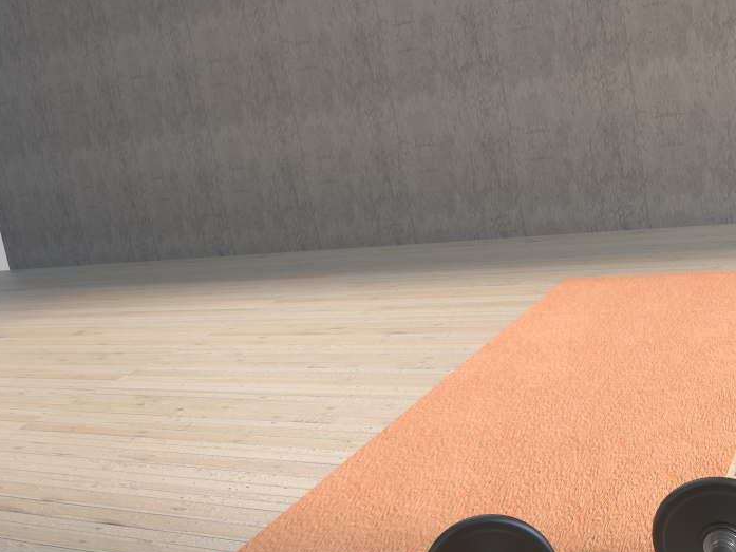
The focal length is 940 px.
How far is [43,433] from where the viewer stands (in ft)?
7.84

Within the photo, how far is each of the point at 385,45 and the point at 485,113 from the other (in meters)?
0.51

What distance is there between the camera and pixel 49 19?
4734 mm

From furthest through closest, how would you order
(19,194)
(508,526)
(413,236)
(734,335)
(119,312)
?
(19,194), (413,236), (119,312), (734,335), (508,526)

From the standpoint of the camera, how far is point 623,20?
3.31 m

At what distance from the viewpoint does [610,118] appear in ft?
11.2

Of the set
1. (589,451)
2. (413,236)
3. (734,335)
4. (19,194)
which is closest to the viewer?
(589,451)

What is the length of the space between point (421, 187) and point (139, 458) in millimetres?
2107

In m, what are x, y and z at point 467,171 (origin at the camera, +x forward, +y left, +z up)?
(3.78, -0.40, 0.43)

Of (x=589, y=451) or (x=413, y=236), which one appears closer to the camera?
(x=589, y=451)

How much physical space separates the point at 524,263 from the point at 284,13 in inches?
63.2

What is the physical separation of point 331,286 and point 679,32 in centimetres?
154

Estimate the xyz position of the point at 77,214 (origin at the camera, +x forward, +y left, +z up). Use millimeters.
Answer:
(5005, 1537, 326)

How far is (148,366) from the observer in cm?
283

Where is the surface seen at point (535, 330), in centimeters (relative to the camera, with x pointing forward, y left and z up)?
(247, -45, -15)

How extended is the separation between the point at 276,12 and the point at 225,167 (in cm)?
78

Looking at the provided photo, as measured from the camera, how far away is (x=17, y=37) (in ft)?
16.0

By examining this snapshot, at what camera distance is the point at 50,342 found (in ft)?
11.1

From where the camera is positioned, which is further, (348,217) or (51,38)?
(51,38)

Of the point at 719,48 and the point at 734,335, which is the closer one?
the point at 734,335

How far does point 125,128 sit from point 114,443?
2.77m

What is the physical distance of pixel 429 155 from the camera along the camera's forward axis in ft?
12.6

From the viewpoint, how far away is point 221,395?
243cm
